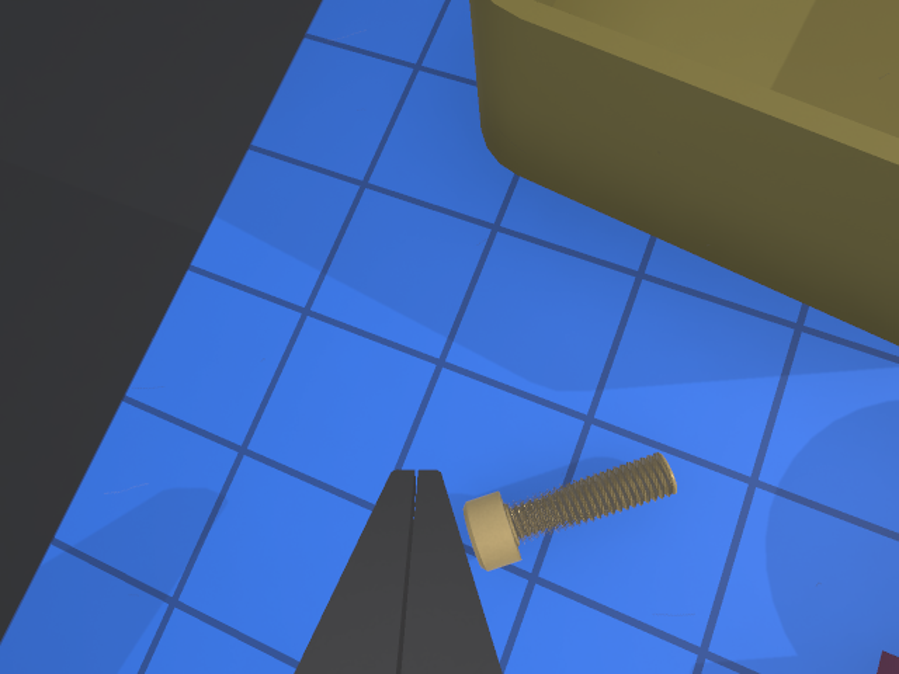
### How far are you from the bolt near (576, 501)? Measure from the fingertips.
4.9 cm

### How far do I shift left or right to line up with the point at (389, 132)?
1.6 cm left

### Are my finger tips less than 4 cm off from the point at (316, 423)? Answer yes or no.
no

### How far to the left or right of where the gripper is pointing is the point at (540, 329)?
3.4 cm right

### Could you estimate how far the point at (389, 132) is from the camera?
19.5 cm

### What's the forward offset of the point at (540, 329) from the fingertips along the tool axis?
5.9 cm

